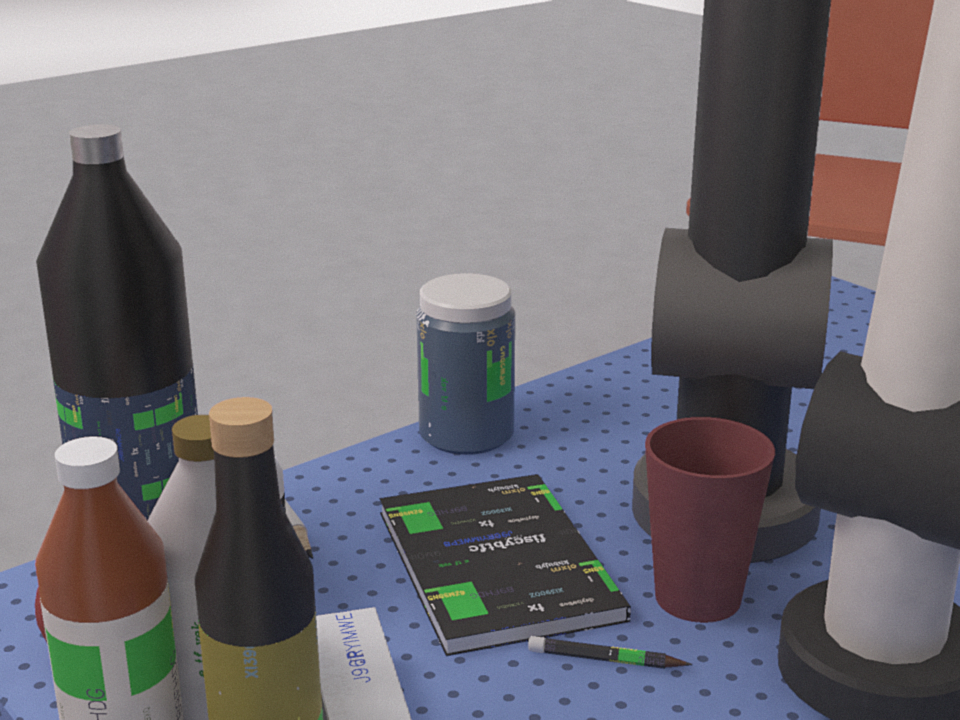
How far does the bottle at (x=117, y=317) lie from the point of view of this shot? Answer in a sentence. The bottle at (x=117, y=317) has a depth from the camera of 82.9 cm.
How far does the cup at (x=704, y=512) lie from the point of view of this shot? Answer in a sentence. The cup at (x=704, y=512) has a depth from the camera of 85.4 cm.
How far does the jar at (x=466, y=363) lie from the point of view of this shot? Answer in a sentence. The jar at (x=466, y=363) has a depth from the camera of 106.7 cm.
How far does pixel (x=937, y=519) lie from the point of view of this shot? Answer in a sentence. Pixel (x=937, y=519) has a depth from the camera of 74.1 cm.
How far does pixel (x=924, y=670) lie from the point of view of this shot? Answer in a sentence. Pixel (x=924, y=670) has a depth from the camera of 79.7 cm.
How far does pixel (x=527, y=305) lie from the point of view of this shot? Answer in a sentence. Pixel (x=527, y=305) has a depth from the camera of 321.3 cm.
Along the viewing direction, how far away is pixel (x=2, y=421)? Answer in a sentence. Along the camera's viewing axis, pixel (x=2, y=421) is 268.0 cm out.
